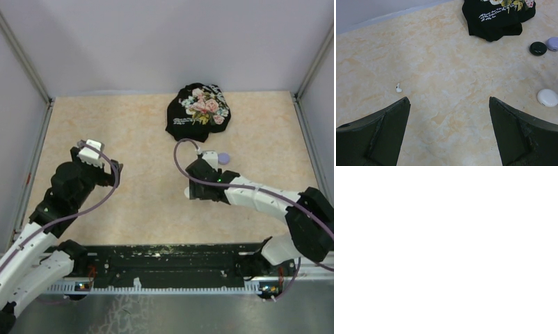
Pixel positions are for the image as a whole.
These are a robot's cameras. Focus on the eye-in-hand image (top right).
- How wide is the black round puck at pixel (x=538, y=48) where the fingers would close on it (centimetres)?
- 4.7cm
- Need depth of the black round puck at pixel (x=538, y=48) from the camera. In centimetres, please.
- 41.7cm
- From the camera, how far is the crumpled soft cloth at pixel (x=499, y=20) (centimetres)?
- 42.2cm
